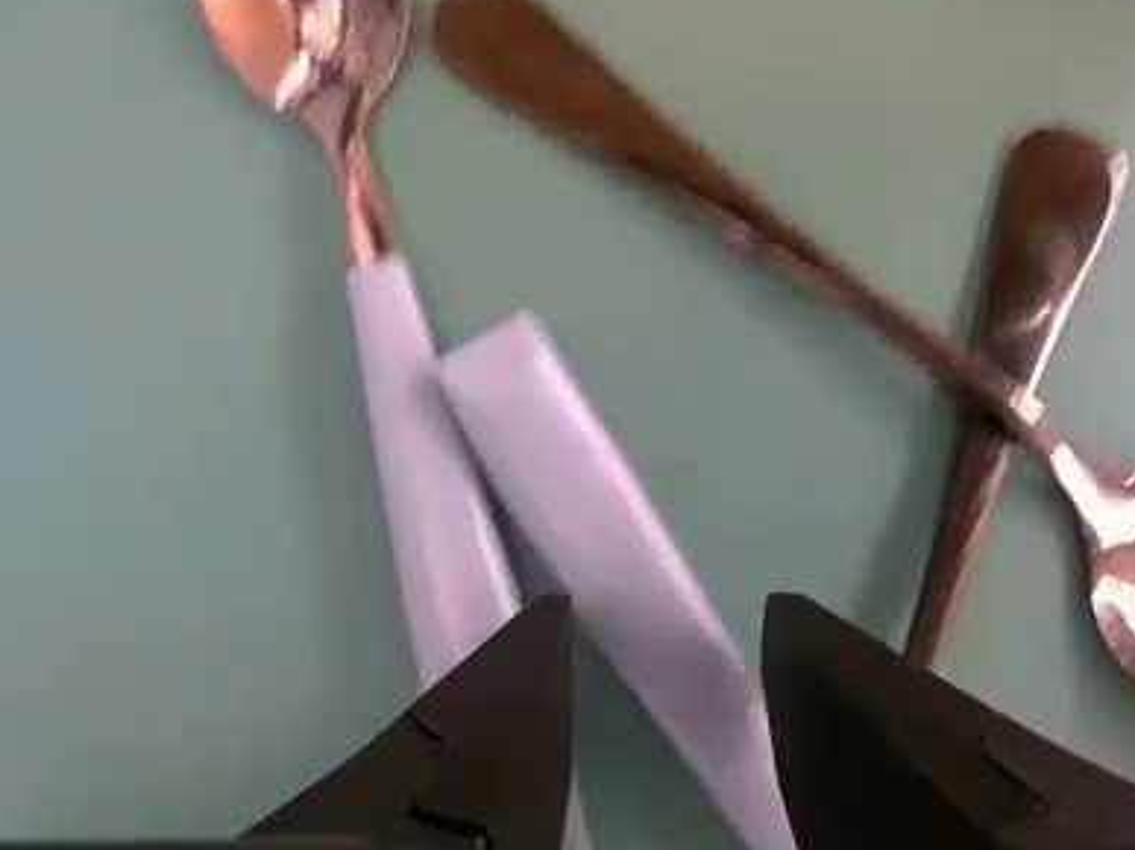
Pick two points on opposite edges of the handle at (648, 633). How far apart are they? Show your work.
Physical size ≈ 1.4 cm
Edge pixels: (609, 658), (704, 599)
Size in pixels = √((704 − 609)² + (658 − 599)²) = 112 px
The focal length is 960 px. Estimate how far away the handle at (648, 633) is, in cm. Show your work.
Depth = focal length × physical size / size in pixels = 960 × 1.4 / 112 = 12.0 cm
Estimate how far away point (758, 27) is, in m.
0.15
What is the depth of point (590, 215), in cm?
14.3
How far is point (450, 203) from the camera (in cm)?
14.2
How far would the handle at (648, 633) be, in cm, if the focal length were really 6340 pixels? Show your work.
Depth = focal length × physical size / size in pixels = 6340 × 1.4 / 112 = 79.2 cm
